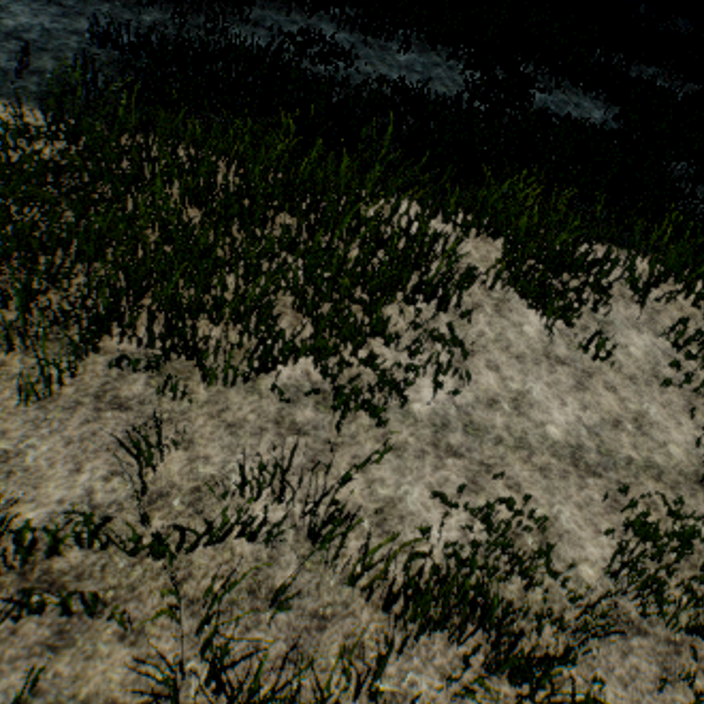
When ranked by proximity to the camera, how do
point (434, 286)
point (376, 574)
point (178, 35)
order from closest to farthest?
point (376, 574), point (434, 286), point (178, 35)

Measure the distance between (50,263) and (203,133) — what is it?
2.23 m

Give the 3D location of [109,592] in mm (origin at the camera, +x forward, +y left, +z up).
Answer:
(3519, 1053, -1039)

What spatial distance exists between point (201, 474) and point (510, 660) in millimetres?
1838

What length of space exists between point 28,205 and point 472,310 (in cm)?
326

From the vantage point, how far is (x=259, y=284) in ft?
16.5

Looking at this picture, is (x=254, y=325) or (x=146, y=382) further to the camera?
(x=254, y=325)

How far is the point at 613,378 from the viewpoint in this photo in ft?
17.5

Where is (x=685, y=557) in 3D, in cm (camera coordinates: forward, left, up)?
(432, -213, -128)

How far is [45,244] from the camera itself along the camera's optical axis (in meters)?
4.73

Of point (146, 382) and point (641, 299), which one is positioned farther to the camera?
point (641, 299)

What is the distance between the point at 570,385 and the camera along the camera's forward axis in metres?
5.15

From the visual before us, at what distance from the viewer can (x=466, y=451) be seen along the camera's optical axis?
4.50 metres

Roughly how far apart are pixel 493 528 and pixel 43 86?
209 inches

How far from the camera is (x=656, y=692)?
372cm

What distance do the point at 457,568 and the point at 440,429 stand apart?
3.70 ft

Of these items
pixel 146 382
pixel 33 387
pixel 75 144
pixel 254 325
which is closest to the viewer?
pixel 33 387

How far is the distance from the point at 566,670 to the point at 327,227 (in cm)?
354

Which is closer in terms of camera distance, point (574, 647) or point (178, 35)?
point (574, 647)

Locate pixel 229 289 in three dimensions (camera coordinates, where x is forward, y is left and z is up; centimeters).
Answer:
(466, 78, 45)

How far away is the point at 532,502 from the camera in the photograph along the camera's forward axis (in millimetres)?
4350

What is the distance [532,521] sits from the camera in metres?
4.25

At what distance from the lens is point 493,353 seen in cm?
520
